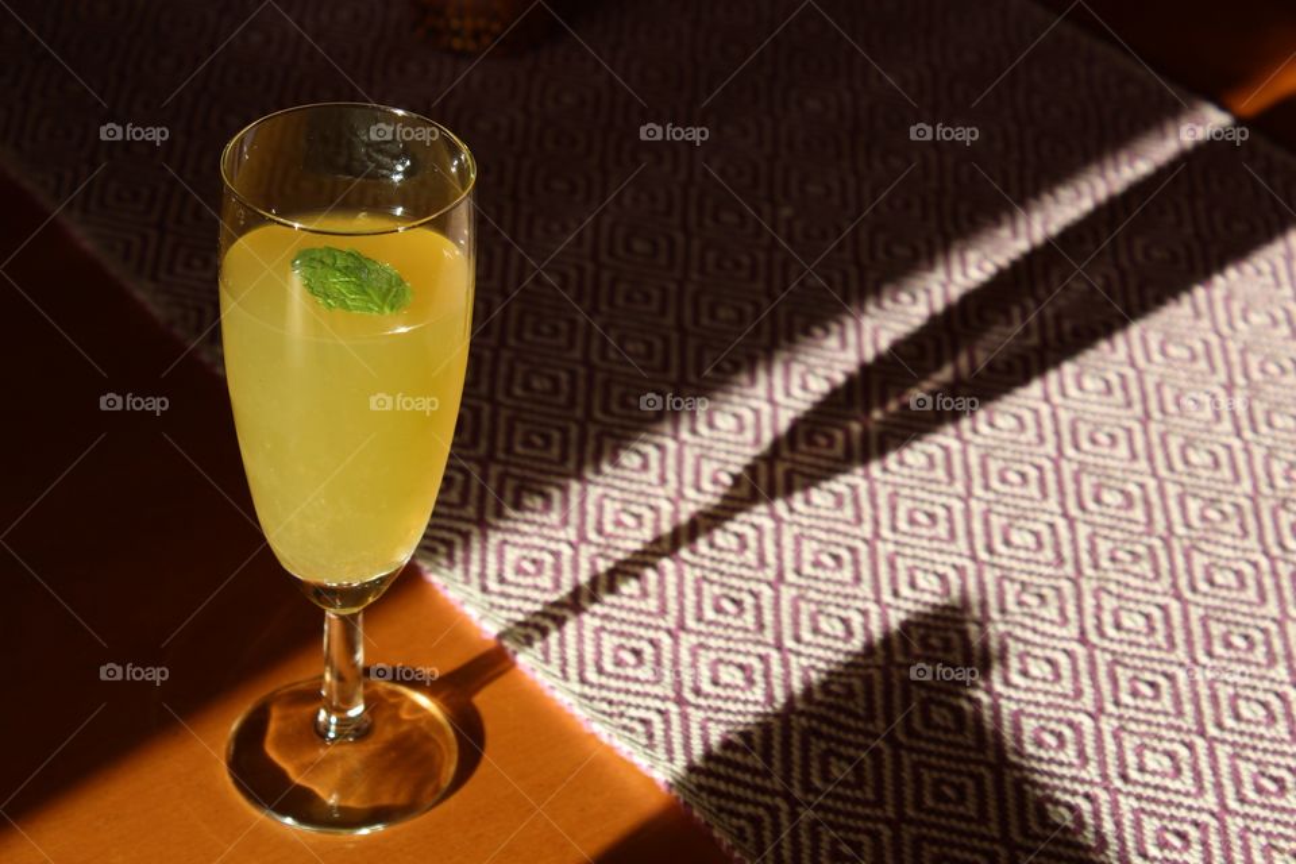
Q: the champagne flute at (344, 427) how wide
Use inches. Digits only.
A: 2.0
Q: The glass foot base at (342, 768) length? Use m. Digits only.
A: 0.061
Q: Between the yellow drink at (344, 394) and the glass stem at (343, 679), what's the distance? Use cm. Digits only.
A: 10.3
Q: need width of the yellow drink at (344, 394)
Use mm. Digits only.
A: 53
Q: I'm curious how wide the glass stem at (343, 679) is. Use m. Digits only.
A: 0.010
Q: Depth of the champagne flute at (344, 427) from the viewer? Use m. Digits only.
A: 0.533
